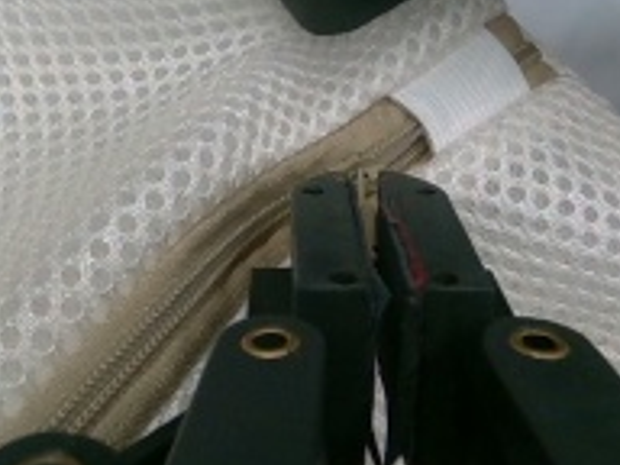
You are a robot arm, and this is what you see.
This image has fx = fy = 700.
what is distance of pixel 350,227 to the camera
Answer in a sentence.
The depth at pixel 350,227 is 8.7 centimetres.
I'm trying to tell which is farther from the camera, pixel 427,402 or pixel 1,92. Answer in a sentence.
Checking pixel 427,402 against pixel 1,92, the farther from the camera turns out to be pixel 1,92.
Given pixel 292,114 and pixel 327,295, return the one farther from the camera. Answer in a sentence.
Comparing how far pixel 292,114 and pixel 327,295 are from the camera, the farther is pixel 292,114.
